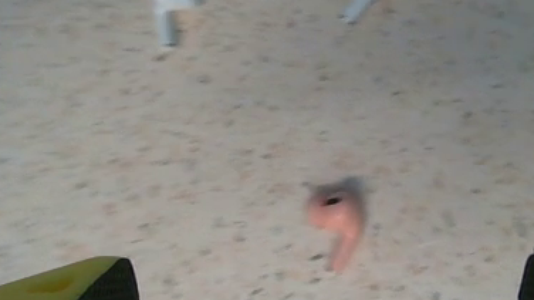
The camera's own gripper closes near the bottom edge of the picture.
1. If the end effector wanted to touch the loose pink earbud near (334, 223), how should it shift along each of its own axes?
0.3 centimeters to the right, then 6.9 centimeters down, then 9.6 centimeters forward
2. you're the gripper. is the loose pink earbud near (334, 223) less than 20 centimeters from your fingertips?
Yes
